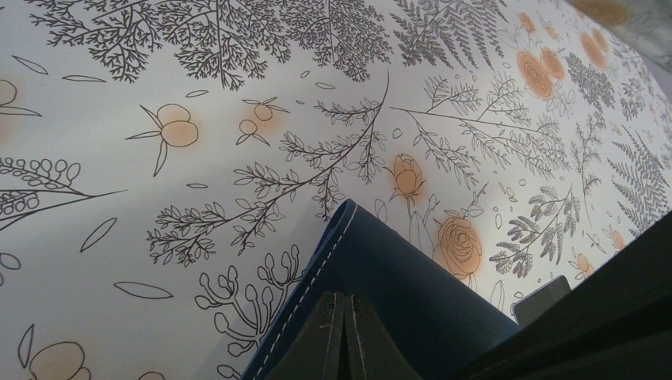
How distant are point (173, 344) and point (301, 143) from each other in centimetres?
7.6

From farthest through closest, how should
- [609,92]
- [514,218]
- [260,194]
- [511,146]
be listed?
[609,92] > [511,146] > [514,218] > [260,194]

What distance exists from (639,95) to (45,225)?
504mm

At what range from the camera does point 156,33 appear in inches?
4.47

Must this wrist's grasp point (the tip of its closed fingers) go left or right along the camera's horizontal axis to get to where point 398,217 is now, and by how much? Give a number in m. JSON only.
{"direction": "right", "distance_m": 0.023}

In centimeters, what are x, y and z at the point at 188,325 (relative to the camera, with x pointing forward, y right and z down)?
(9.1, -4.0, 3.7)

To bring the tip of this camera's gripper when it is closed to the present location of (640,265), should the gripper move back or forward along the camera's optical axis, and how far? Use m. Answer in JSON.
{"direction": "back", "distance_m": 0.026}

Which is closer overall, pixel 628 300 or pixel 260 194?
pixel 628 300

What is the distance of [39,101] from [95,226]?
3.7 centimetres

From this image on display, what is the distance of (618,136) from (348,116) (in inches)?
11.31

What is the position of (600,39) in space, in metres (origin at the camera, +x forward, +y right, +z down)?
(0.365, 0.283, -0.161)

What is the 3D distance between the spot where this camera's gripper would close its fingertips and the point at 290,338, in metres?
0.018

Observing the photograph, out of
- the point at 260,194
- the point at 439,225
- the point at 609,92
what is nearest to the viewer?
the point at 260,194

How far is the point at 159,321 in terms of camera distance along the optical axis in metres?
0.088

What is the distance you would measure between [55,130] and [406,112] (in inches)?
5.23

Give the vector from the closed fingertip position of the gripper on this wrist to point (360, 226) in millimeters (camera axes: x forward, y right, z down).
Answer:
(21, 6, -22)

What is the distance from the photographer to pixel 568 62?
296mm

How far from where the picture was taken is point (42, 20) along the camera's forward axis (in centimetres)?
9.7

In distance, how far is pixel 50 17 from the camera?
0.324ft

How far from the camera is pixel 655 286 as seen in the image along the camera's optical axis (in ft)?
0.210

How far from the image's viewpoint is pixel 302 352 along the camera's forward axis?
0.062 metres

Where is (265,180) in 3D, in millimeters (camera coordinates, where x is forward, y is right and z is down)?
(116, -25, -3)

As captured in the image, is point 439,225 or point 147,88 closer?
point 147,88

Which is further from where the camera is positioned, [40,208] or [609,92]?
[609,92]

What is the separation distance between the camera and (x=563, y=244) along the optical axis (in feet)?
0.648

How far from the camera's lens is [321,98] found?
0.461ft

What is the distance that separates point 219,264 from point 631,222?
0.980ft
